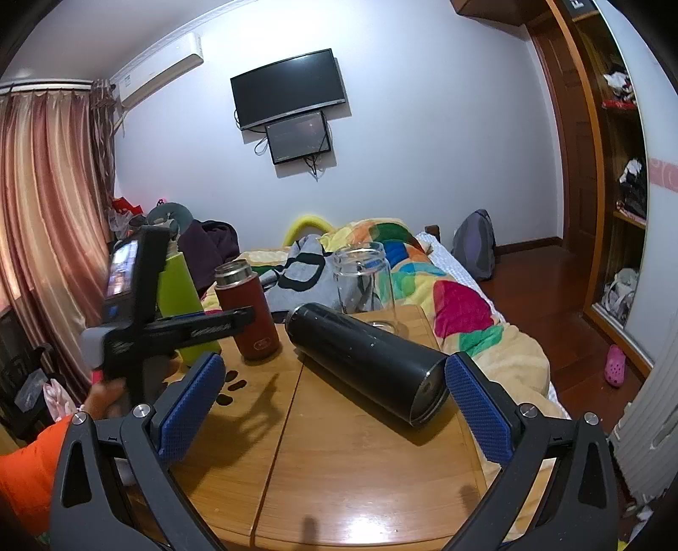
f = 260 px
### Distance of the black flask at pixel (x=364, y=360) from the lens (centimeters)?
Roughly 21.0 centimetres.

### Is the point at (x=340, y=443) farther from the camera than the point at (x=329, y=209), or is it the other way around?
The point at (x=329, y=209).

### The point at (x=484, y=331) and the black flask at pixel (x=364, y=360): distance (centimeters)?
Roughly 35.9 centimetres.

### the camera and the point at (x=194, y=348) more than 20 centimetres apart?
Yep.

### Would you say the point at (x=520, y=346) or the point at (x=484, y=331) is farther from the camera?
The point at (x=484, y=331).

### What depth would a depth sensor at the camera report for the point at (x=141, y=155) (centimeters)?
Roughly 162.0 centimetres.

